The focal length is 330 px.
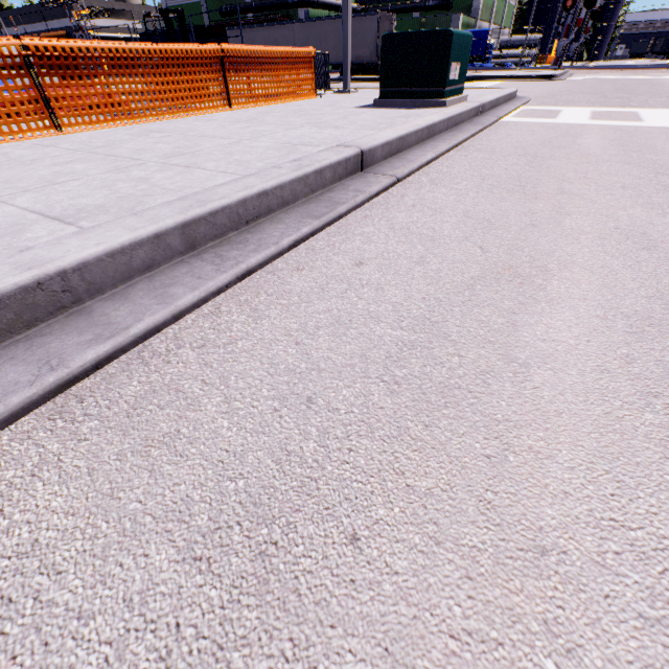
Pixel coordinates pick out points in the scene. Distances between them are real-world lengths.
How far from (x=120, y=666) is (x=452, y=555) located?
74cm

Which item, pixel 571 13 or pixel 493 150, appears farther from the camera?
pixel 571 13

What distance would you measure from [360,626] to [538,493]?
1.89 feet

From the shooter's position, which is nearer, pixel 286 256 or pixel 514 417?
pixel 514 417

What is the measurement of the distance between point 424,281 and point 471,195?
5.37 ft

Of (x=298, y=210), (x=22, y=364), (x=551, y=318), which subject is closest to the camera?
(x=22, y=364)

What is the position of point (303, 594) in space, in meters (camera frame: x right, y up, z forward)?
(-0.07, -0.59, 0.75)

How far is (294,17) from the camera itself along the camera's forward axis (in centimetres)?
4016

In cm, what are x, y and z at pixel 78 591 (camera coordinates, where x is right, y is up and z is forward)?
(-59, -59, 77)

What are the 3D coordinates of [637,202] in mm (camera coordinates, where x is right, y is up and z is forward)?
(2456, 1073, 2715)

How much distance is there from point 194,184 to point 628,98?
41.7ft

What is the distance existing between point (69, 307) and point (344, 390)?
1334 millimetres

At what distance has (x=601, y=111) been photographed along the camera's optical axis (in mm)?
7324

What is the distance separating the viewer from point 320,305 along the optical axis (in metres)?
1.66

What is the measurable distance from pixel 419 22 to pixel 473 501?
184 feet

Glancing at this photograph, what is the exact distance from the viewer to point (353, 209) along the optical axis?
271 cm

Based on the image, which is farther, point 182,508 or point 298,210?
point 298,210

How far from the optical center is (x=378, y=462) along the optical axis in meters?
1.00

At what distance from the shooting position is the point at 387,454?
1.02m

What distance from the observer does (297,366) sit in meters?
1.33

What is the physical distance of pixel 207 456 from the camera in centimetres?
103

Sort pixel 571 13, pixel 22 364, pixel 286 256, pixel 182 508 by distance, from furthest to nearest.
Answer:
pixel 571 13
pixel 286 256
pixel 22 364
pixel 182 508

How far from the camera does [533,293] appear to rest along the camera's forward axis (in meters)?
1.70
